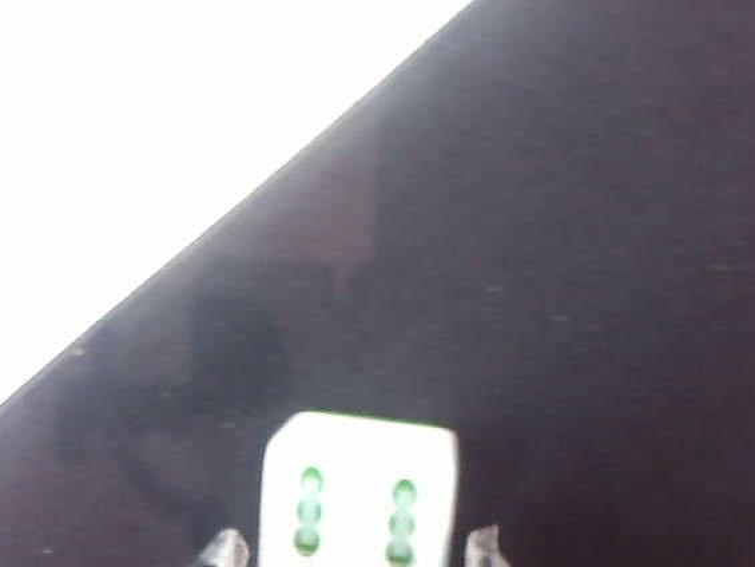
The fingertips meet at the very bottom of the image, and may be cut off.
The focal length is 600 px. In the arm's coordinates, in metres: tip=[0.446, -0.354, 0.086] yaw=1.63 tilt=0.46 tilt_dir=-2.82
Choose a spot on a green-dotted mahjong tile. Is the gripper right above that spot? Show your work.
Green-dotted mahjong tile: pixel (358, 514)
Spot straight below the gripper: (363, 532)
Gap right in the image ≈ -0.001 m
Gap up in the image ≈ 0.003 m
Image right, in the arm's axes = (cos(yaw), sin(yaw)) = (cos(1.63), sin(1.63)) = (-0.059, 0.998)
Image up, in the arm's axes = (-sin(yaw), cos(yaw)) = (-0.998, -0.059)
Move = gap right * image right + gap up * image up = -0.001 * (-0.059, 0.998) + 0.003 * (-0.998, -0.059) = (-0.003, -0.001) m
Target = tip + move = (0.446, -0.354) + (-0.003, -0.001) = (0.443, -0.355) m
Distance to move = sqrt((-0.003)^2 + (-0.001)^2) = 0.003 m
Lined up (within 0.02 m)? 0.003 < 0.02, so yes
